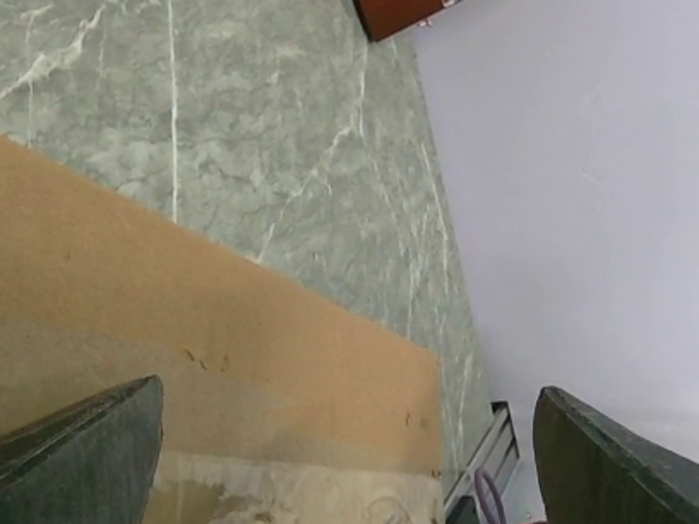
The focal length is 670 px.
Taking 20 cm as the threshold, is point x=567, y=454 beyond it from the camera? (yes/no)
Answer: No
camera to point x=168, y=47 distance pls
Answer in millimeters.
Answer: Around 350 mm
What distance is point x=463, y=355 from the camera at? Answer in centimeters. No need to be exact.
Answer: Around 68 cm
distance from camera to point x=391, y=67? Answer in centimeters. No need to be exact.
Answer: Around 63 cm
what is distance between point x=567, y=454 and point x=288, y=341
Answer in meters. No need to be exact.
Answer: Around 0.10 m
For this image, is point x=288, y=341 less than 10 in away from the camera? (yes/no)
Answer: Yes
